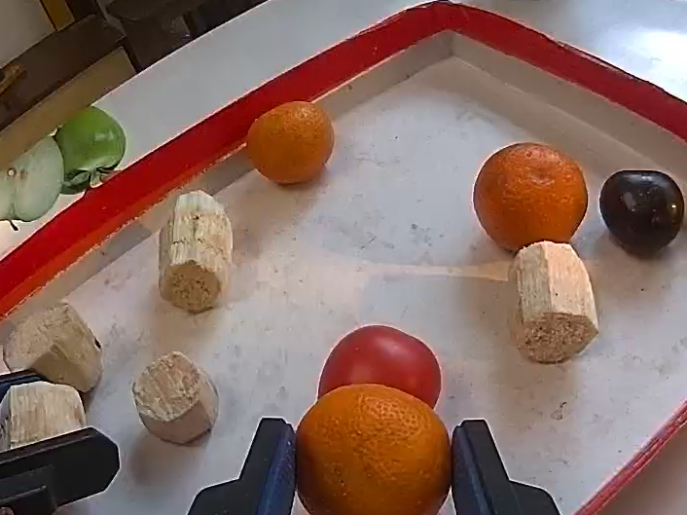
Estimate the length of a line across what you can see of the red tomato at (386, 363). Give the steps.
Real size ≈ 3.0 cm
Edge pixels: (327, 359), (440, 368)
Apparent size = sqrt((440 - 327)^2 + (368 - 359)^2) = 113 px
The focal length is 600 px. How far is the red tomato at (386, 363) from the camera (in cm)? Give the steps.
Distance from the camera = focal length * real size / apparent size = 600 * 3.0 / 113 = 15.9 cm
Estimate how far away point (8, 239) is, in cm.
27.0
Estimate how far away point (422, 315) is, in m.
0.190
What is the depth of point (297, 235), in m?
0.226
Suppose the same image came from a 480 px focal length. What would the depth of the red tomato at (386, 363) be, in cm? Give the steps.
Distance from the camera = focal length * real size / apparent size = 480 * 3.0 / 113 = 12.7 cm
